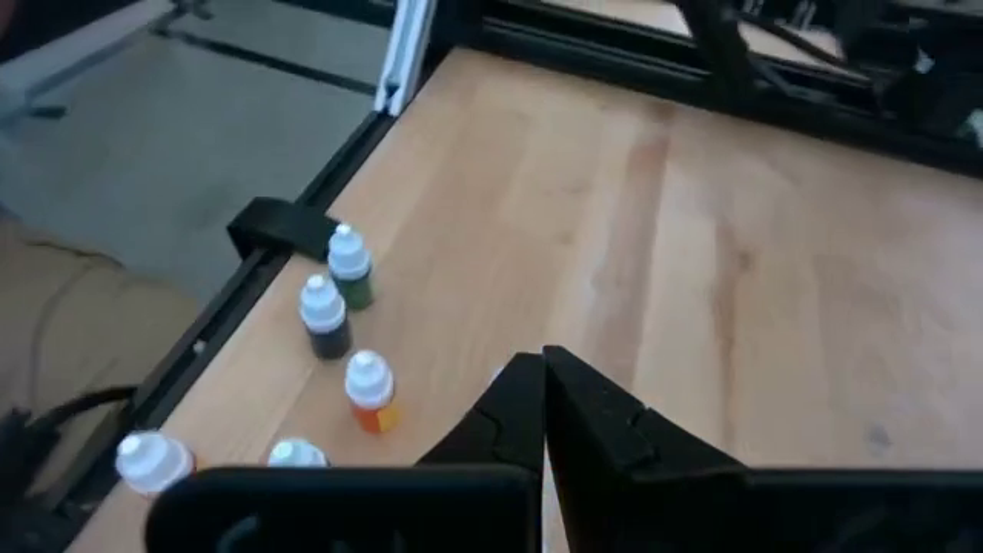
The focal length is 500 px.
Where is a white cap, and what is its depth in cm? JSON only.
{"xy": [366, 375], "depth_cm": 17.8}
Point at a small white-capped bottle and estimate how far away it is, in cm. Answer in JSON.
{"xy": [295, 452], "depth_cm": 15.5}
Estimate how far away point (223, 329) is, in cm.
23.1
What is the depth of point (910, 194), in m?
0.336
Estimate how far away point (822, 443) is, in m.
0.220
